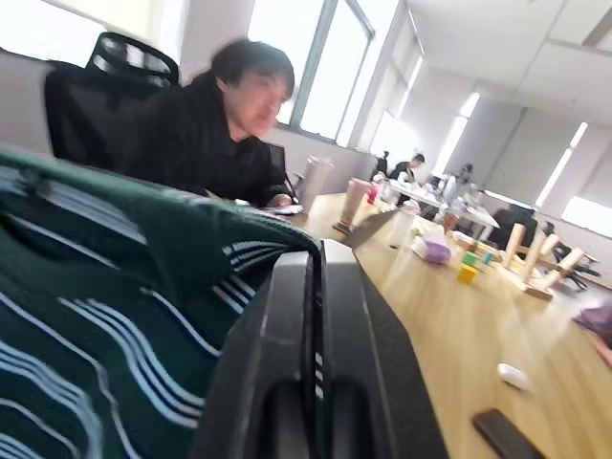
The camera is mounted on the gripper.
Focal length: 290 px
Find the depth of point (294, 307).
67 mm from the camera.

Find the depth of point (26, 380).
141 mm from the camera.

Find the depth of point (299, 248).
95 mm from the camera.

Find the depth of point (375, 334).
62 mm from the camera.

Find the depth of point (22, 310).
142 mm from the camera.

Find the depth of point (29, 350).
143 mm from the camera.

